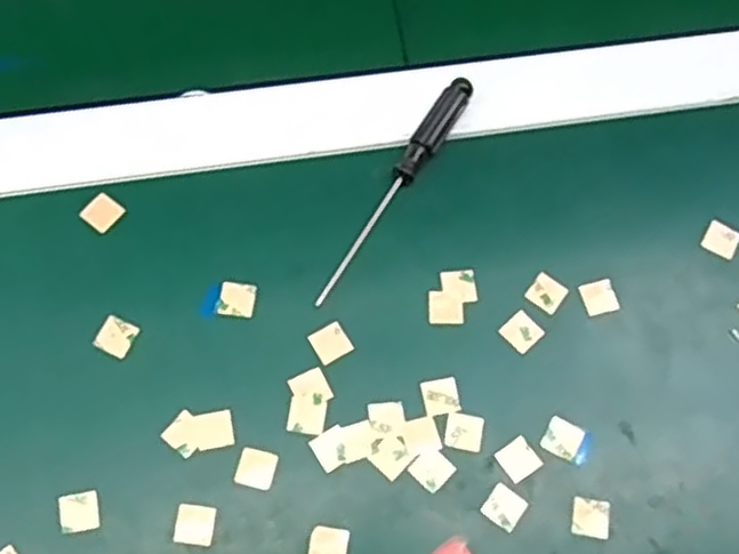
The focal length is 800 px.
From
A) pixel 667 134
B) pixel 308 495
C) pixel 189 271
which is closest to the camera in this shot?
pixel 308 495

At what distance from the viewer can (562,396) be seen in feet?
1.164

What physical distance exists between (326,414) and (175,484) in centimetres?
7.0

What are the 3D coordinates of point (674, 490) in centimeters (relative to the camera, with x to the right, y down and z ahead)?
(13.1, 9.2, 34.2)

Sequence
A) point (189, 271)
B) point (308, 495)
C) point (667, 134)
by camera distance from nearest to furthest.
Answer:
point (308, 495), point (189, 271), point (667, 134)

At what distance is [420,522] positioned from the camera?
0.329m

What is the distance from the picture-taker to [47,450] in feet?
1.089

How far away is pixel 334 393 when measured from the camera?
34.9cm

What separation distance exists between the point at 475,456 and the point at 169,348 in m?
0.143

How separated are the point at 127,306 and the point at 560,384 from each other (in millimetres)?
198

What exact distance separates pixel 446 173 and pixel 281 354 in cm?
11.8

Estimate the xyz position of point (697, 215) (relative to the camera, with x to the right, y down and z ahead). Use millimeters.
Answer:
(158, -29, 390)

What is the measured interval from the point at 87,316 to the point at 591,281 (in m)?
0.232

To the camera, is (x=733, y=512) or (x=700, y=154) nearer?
(x=733, y=512)

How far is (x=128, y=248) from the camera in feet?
1.204

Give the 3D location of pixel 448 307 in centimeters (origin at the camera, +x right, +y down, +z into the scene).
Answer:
(3.6, 1.4, 36.6)

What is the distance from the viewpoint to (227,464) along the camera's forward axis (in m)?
0.334

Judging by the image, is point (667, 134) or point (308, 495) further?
point (667, 134)

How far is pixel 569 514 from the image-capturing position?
0.335m

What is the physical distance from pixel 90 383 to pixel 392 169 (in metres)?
0.170

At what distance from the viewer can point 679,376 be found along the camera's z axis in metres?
0.362

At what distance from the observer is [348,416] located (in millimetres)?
344
